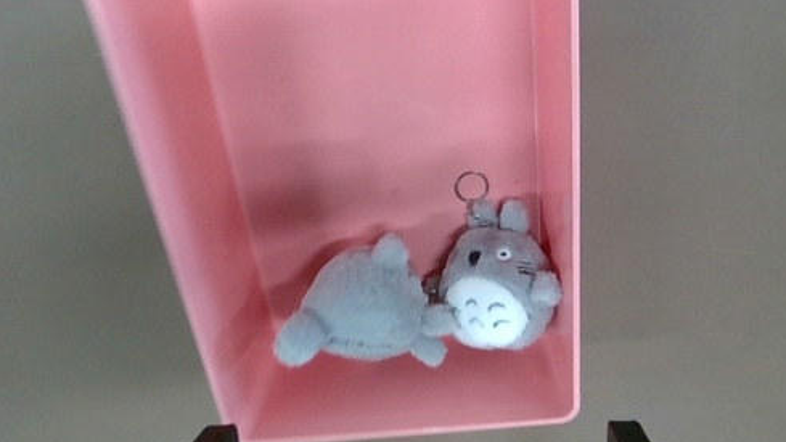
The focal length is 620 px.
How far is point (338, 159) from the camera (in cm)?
44.1
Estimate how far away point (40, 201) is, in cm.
44.6
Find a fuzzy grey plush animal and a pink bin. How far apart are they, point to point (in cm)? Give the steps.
Fuzzy grey plush animal: pixel (367, 309), depth: about 41.5 cm
Pink bin: pixel (312, 79), depth: about 41.5 cm
Difference in the image plane: about 15.8 cm
Depth difference = 41.5 - 41.5 = 0.0 cm
Total distance = sqrt(difference in the image plane^2 + depth difference^2) = sqrt(15.8^2 + 0.0^2) = 15.8 cm
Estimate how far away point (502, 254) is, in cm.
42.8
